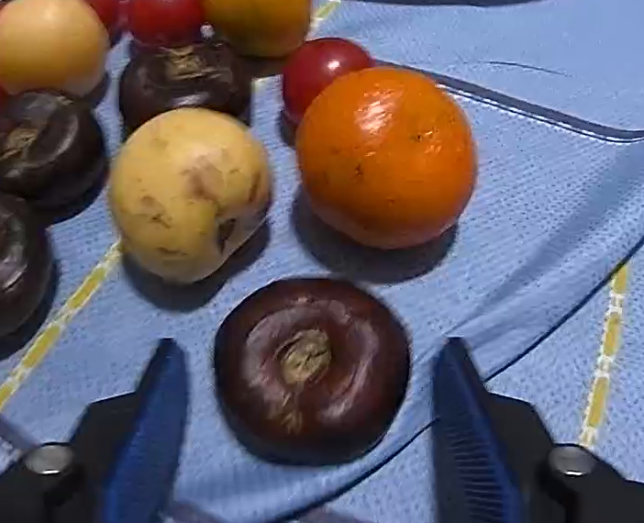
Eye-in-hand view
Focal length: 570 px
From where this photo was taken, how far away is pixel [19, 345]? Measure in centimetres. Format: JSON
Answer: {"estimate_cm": 13.3}
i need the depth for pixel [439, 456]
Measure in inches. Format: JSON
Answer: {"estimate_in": 4.8}
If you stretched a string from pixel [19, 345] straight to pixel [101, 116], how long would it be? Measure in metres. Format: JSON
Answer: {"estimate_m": 0.084}
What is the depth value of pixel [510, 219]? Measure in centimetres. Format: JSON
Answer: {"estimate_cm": 15.6}
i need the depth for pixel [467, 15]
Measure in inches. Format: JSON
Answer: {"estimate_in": 8.4}
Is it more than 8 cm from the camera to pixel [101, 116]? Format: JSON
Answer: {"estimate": true}
